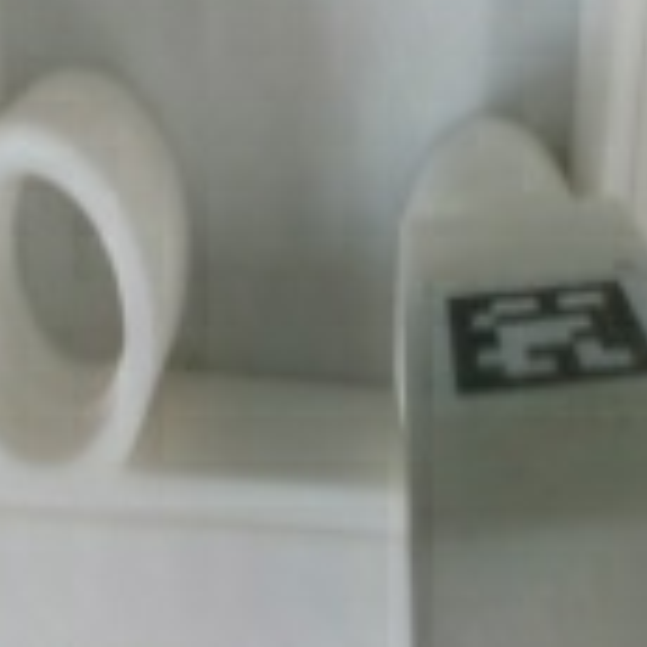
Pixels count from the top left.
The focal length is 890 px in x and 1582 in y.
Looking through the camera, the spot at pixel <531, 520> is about 6.6 centimeters away.
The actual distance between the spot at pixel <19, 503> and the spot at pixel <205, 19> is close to 5.2 centimeters.
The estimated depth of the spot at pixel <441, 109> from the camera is 15.2 centimeters.
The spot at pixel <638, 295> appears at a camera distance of 9.7 centimeters.
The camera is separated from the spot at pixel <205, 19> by 15.2 centimeters.
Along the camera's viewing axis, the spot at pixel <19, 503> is 14.0 centimeters out.
